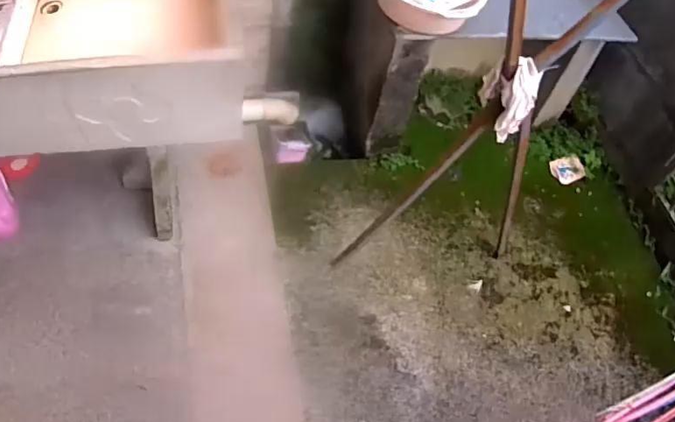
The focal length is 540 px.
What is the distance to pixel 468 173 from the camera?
2.115 meters

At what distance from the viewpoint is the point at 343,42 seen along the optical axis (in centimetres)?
212.7

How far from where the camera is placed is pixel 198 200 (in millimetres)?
1632

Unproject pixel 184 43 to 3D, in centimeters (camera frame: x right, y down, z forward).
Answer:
(-43.4, -47.7, 144.8)

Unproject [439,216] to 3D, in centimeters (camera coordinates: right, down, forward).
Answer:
(37.0, 2.3, 194.3)

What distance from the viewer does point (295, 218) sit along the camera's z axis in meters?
1.734

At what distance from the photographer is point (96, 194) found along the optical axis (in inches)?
61.18

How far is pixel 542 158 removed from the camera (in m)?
2.171

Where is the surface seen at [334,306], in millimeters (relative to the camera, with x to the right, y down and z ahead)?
(-7, 294, 1646)

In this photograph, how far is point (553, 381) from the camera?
1.741 meters

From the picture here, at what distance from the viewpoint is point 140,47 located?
1.379 m

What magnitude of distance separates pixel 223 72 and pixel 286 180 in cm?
87.2

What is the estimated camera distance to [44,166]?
4.931 ft

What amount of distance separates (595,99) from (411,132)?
867 mm

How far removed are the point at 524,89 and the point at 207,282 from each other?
999 millimetres
